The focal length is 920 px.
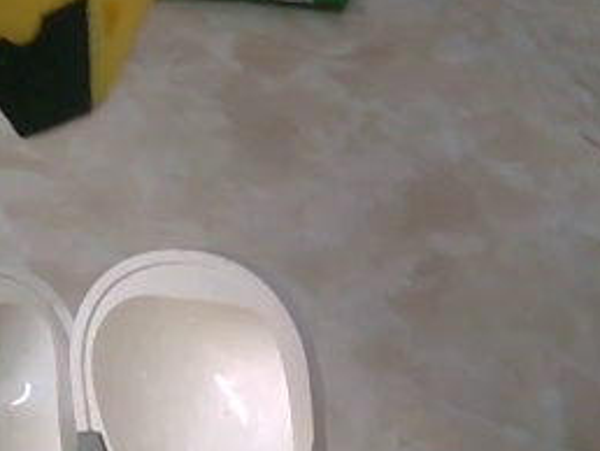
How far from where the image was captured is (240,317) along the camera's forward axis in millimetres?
79

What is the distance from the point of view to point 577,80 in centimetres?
49.3

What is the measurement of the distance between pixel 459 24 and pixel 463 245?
16.9 cm

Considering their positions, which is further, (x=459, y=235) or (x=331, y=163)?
(x=331, y=163)

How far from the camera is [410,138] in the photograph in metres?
0.45

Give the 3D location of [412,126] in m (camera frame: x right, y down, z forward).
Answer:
(0.056, -0.048, 0.456)

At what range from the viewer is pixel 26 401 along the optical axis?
82 mm

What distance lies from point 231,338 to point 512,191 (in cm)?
36.6

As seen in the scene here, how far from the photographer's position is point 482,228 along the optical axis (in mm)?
410

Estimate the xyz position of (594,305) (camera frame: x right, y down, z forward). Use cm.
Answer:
(12.5, 3.4, 38.4)

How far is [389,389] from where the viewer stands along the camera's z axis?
1.140 feet

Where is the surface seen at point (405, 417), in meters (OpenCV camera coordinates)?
(0.040, 0.072, 0.339)

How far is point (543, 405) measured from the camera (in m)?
0.35

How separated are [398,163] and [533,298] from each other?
9.5 centimetres

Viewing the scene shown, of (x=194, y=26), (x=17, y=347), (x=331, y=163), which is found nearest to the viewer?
(x=17, y=347)

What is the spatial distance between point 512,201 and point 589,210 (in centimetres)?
3.6

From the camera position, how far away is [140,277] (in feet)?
0.26

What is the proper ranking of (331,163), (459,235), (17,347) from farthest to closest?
(331,163) → (459,235) → (17,347)

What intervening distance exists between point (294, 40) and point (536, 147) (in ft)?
0.46

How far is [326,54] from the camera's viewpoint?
49.2 centimetres

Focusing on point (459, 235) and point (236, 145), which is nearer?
point (459, 235)

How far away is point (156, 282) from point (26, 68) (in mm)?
66

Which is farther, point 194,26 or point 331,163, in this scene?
point 194,26
